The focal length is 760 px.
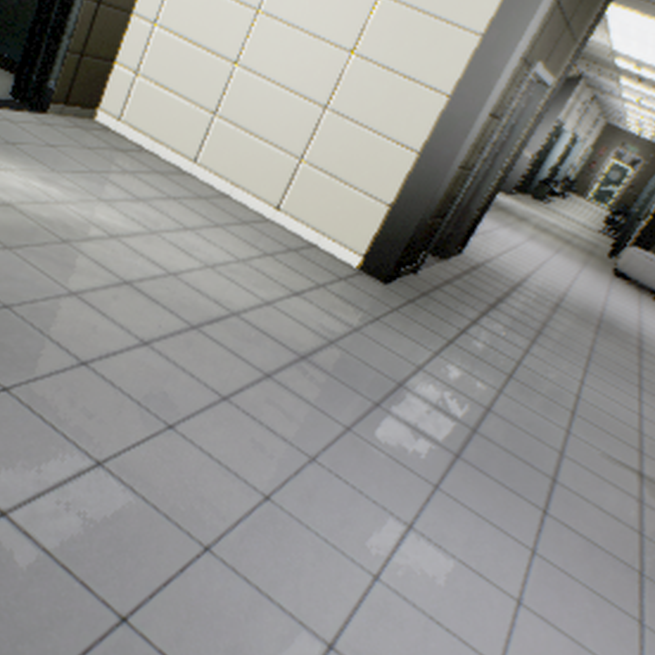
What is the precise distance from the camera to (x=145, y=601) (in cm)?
221

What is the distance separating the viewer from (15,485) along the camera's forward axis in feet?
7.69

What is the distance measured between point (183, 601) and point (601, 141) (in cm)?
3840

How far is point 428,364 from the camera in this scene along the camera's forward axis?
18.1 feet

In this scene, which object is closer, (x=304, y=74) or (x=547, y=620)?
(x=547, y=620)

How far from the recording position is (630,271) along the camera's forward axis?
1468cm

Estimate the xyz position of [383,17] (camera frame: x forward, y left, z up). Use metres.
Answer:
(6.64, -0.40, 2.61)

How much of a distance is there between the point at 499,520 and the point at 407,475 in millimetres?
484

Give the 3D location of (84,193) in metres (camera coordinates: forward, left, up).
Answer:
(5.36, 1.81, 0.99)

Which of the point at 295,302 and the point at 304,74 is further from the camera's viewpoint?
the point at 304,74

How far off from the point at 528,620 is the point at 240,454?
1294mm

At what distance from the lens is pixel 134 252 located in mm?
4759

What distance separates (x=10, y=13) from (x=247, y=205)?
11.4ft

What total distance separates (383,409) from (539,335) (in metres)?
3.92

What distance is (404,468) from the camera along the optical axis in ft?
12.7

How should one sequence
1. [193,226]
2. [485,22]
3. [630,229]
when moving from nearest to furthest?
[193,226] → [485,22] → [630,229]

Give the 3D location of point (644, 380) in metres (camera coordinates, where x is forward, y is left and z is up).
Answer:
(8.21, -2.98, -0.53)

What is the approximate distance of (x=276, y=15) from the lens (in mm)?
6924

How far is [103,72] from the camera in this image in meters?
7.45

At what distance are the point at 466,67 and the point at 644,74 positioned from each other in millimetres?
10243

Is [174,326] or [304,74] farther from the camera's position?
[304,74]

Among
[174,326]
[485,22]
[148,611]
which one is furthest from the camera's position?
[485,22]

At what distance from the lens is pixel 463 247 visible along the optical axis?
1006 cm
